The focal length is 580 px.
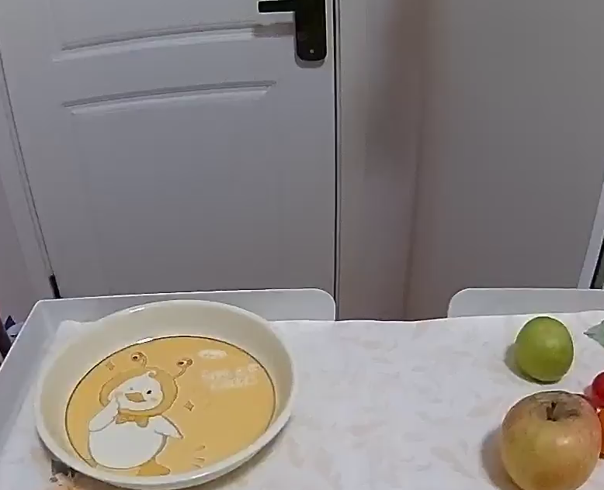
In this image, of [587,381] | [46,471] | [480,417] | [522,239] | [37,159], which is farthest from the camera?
[37,159]

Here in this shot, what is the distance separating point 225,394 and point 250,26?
97.5 cm

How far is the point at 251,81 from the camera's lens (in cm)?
126.1

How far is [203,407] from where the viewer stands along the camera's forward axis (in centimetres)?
41.8

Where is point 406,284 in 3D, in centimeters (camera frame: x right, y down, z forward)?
(27.9, 10.2, 153.6)

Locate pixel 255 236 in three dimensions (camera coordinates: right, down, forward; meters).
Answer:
(-0.116, -0.023, 1.451)

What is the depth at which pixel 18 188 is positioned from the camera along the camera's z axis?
1.327 metres

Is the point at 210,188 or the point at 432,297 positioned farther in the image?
the point at 210,188

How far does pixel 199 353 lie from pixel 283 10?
2.978 feet

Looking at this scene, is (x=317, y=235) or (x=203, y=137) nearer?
(x=203, y=137)

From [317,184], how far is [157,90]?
43.3 centimetres

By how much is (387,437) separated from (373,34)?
102.4 centimetres

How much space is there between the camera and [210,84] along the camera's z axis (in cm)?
125.8

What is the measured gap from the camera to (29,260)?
1.425 meters

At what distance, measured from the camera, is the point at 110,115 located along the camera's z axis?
1.276m

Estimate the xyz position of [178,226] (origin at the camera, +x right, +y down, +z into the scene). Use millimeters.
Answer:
(-305, -52, 1424)

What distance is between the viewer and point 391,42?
1.224m

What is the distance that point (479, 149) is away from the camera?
926mm

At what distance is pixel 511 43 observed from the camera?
74.7cm

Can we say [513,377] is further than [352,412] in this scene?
Yes

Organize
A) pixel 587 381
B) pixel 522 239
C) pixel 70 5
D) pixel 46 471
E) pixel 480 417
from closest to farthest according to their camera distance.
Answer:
1. pixel 46 471
2. pixel 480 417
3. pixel 587 381
4. pixel 522 239
5. pixel 70 5

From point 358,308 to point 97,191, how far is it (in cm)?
75.1

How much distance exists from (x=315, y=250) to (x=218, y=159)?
0.342 metres
